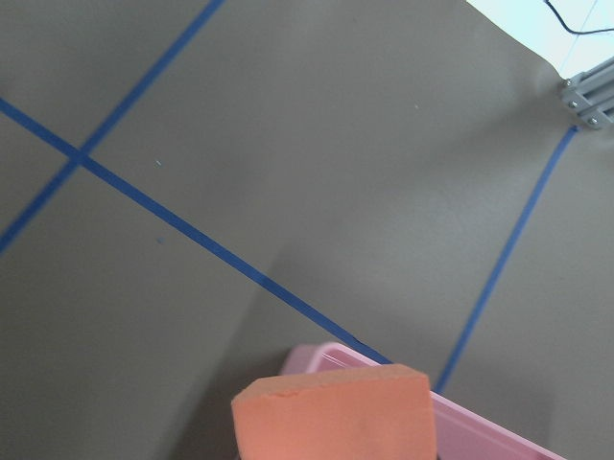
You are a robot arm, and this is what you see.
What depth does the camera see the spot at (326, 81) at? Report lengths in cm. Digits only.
45.7
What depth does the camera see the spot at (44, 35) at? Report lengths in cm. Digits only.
39.7
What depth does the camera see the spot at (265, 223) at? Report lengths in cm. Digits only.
42.2
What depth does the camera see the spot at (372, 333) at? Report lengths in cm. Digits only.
43.2
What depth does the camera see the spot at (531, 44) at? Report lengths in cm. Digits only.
52.8
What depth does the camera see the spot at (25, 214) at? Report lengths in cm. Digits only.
37.3
